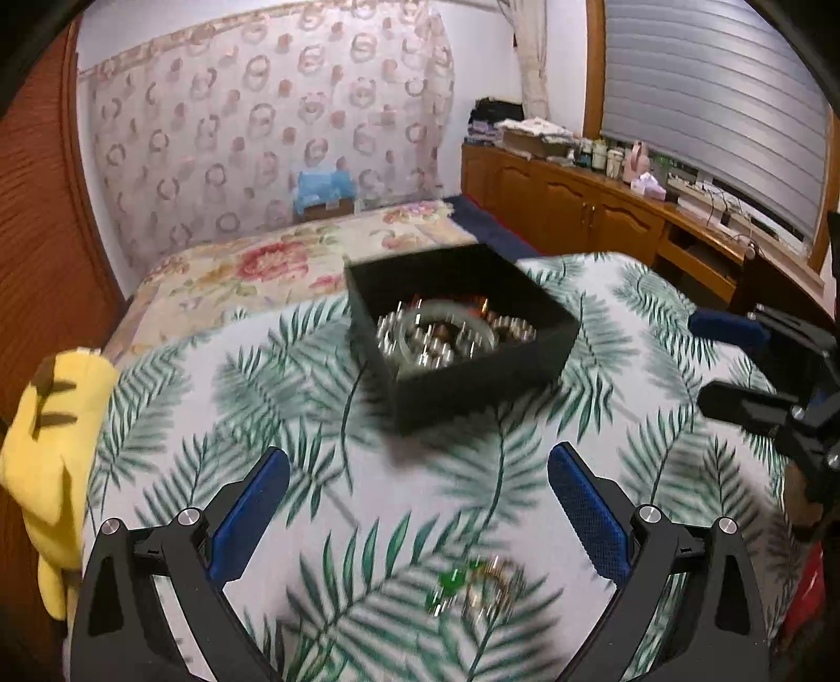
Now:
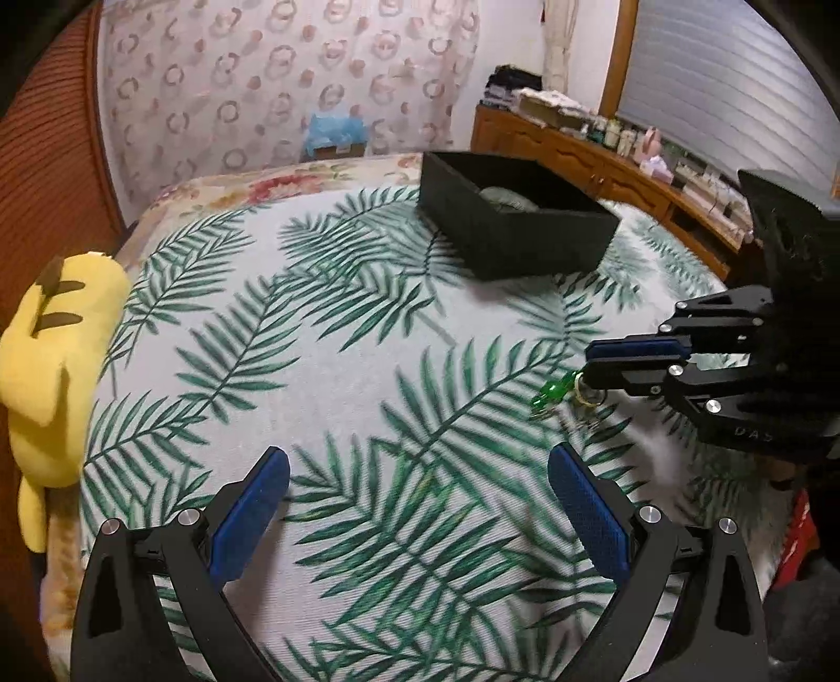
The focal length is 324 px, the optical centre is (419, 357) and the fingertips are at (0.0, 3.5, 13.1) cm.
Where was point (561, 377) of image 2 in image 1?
[475, 558]
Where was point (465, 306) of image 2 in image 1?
[377, 475]
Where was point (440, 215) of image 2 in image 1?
[366, 345]
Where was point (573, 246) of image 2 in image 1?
[514, 368]
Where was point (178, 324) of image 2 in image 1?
[134, 482]
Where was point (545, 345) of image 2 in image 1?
[464, 518]
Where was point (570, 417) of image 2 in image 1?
[478, 600]
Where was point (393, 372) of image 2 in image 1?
[298, 559]
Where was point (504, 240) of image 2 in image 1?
[409, 399]
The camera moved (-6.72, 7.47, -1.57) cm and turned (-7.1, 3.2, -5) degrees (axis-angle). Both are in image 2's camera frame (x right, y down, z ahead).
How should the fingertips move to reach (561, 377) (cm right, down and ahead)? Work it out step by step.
Match in image 1: (475, 558)
Lens distortion: too large to triangulate
Depth by eye ≈ 17.0 cm
Right of the camera ≈ 8.0 cm
Down from the camera ≈ 1.1 cm
Offset = (right, down, depth) − fingertips = (8.0, 1.1, 17.0) − (0.0, 3.5, 13.1) = (8.0, -2.4, 3.9) cm
Between the fingers? no
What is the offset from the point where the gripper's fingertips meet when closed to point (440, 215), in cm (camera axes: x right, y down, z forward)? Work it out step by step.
Match in image 1: (366, 345)
Lens distortion: small
Without the rotation = (366, 345) rotated by (7.1, -3.2, 5) degrees = (349, 299)
Shift in x = 349 − 440 = -91 px
Pixels from centre = 349 − 419 = -70 px
Depth = (focal length × move right − pixels from centre × move ahead) / shift = (324 × (-6.72) − (-70) × (-1.57)) / (-91) = (-2177.28 − 109.9) / (-91) = -2287.18 / (-91) = 25.1 cm
Right of the camera ≈ 1.7 cm
Down from the camera ≈ -11.8 cm
Offset = (right, down, depth) − fingertips = (1.7, -11.8, 25.1) − (0.0, 3.5, 13.1) = (1.7, -15.3, 12.0) cm
Between the fingers? no
